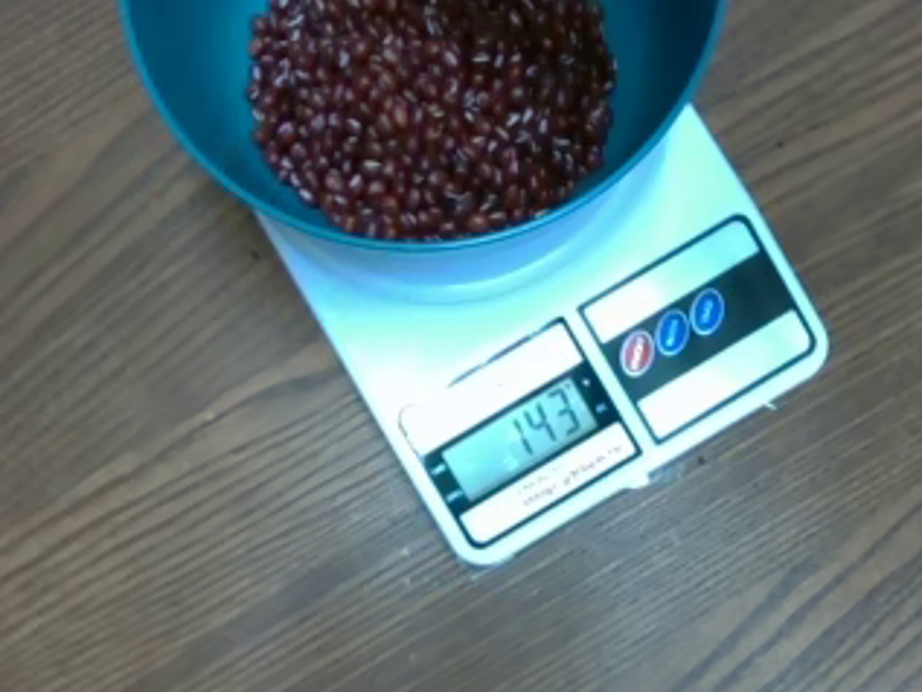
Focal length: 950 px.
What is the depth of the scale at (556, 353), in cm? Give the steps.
True size: about 15.3 cm
Edge pixels: (367, 402), (744, 187)
Size in pixels = sqrt((744 - 367)^2 + (402 - 187)^2) = 434 px
Depth = focal length * true size / size in pixels = 950 * 15.3 / 434 = 33.5 cm
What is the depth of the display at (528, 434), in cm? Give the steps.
True size: about 5.2 cm
Edge pixels: (457, 476), (585, 401)
Size in pixels = sqrt((585 - 457)^2 + (476 - 401)^2) = 148 px
Depth = focal length * true size / size in pixels = 950 * 5.2 / 148 = 33.4 cm
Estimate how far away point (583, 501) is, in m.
0.332
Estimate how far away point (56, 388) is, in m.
0.352
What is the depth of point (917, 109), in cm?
35.6
